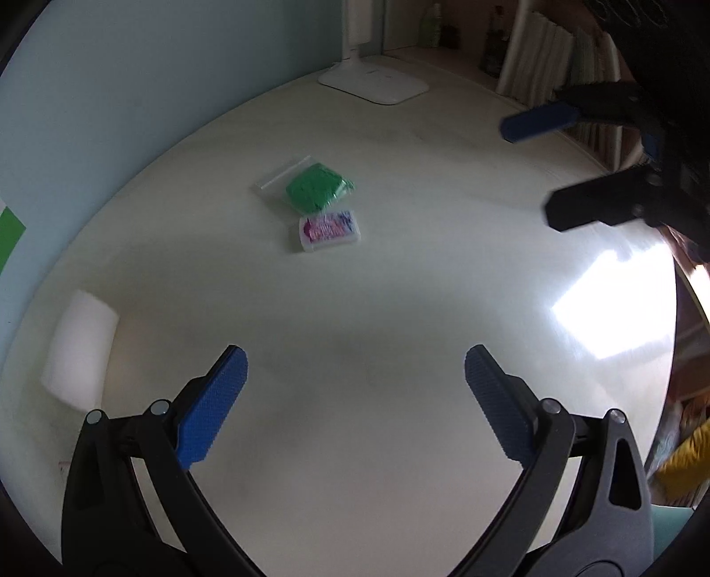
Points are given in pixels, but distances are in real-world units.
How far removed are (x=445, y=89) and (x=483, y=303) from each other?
1.169ft

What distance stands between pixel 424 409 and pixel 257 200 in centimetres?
21.0

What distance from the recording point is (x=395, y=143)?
10.30 inches

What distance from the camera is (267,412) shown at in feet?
0.486

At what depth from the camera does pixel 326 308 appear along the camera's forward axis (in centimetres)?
18.0

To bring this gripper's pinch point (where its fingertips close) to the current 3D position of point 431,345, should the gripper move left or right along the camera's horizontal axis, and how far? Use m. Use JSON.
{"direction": "right", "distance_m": 0.049}

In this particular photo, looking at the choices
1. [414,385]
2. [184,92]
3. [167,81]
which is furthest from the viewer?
[184,92]

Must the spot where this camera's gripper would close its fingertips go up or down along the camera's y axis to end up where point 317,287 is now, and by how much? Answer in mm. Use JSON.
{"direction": "up", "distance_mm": 29}

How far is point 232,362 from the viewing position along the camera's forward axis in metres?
0.096

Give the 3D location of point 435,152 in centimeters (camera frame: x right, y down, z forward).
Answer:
(8.3, -13.1, 25.6)

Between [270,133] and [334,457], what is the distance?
0.317m

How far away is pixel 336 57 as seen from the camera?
0.375 meters

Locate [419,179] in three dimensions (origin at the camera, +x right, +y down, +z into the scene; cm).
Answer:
(5.8, -9.2, 23.7)

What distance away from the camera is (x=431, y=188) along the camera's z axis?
0.231 meters

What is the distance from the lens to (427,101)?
0.313 metres

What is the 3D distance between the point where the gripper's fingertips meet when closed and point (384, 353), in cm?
4.2

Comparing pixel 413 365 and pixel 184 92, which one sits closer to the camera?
pixel 413 365

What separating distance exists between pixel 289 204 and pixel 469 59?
23.34 inches

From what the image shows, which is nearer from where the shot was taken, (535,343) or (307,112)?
(535,343)

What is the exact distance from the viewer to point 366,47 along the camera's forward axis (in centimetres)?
39.2

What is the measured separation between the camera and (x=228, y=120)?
0.297 m

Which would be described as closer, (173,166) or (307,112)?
(173,166)

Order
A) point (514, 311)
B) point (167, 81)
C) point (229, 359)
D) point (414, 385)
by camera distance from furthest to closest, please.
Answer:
point (167, 81) → point (514, 311) → point (414, 385) → point (229, 359)

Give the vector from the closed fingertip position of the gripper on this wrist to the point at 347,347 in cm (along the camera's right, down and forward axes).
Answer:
(-0.5, 0.8, 3.7)

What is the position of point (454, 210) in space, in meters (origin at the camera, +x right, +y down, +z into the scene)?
(0.085, -0.058, 0.220)

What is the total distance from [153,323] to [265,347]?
10.1 cm

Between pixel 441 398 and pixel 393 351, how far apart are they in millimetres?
43
